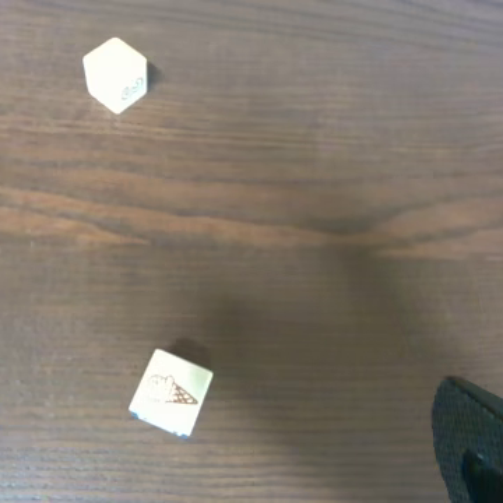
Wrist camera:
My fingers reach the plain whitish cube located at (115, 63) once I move 60 mm to the left, 59 mm up and 241 mm forward.
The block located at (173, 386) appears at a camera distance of 209 mm.
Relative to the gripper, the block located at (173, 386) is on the left.
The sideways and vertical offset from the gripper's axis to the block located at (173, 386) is 15 mm to the left and 73 mm down.
